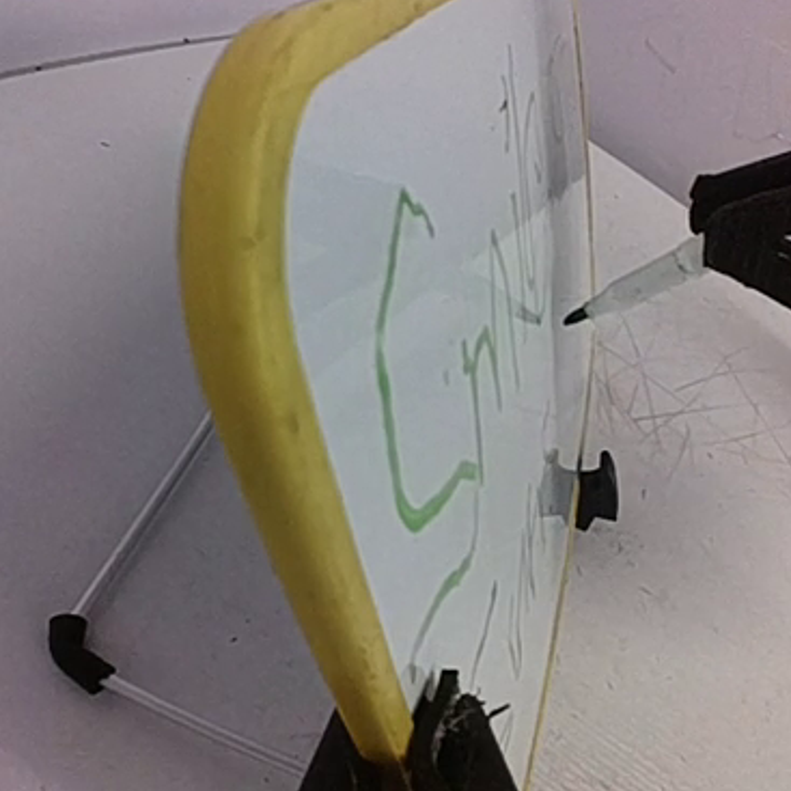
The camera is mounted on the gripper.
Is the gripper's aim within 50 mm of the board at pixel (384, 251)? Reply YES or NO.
NO
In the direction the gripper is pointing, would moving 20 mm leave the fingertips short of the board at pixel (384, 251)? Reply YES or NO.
NO
